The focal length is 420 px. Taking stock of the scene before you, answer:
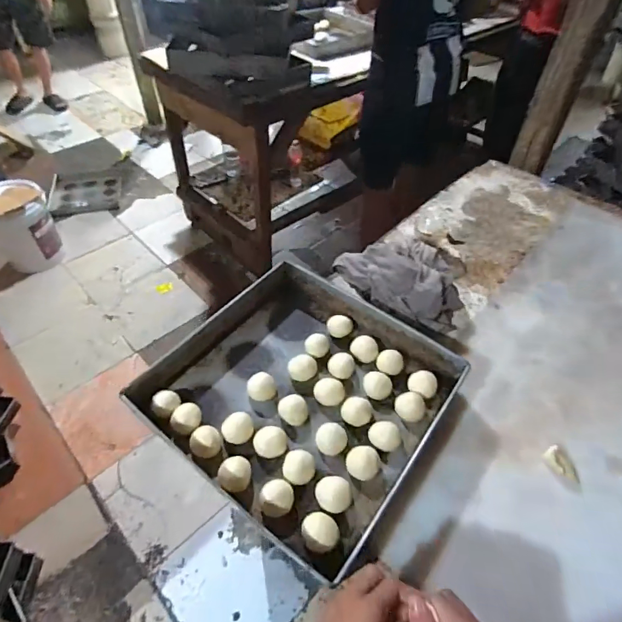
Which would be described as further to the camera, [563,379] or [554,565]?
[563,379]

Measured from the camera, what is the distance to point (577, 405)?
2.502 ft

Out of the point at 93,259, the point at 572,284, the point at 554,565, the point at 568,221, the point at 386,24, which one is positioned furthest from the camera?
the point at 93,259

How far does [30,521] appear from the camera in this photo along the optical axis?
1.431 m

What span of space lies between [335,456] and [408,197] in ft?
5.291

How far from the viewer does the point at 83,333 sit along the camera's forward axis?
6.632 feet

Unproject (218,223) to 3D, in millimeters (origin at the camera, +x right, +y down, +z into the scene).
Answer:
(-494, -470, 2259)

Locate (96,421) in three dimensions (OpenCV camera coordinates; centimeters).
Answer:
(-87.3, 44.8, 171.5)

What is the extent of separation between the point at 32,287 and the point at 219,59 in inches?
58.88

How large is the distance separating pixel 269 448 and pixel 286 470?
1.85 inches

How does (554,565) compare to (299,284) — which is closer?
(554,565)

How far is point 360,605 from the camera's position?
1.277ft

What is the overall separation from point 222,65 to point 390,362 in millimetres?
1436

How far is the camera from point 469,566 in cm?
57.6

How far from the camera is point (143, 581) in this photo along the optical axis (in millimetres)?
1348

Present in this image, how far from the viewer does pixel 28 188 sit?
6.865 feet

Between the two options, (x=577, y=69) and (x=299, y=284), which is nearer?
(x=299, y=284)

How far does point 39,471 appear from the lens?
157.4 cm

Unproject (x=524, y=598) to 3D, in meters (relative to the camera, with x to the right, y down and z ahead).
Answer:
(0.275, 0.371, 0.544)

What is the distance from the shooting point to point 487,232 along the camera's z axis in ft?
3.625

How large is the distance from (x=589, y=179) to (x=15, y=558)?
99.30 inches

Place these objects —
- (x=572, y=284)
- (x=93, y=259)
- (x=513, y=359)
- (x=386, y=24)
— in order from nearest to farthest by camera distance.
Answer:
(x=513, y=359)
(x=572, y=284)
(x=386, y=24)
(x=93, y=259)

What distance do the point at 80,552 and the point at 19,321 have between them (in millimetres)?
1222
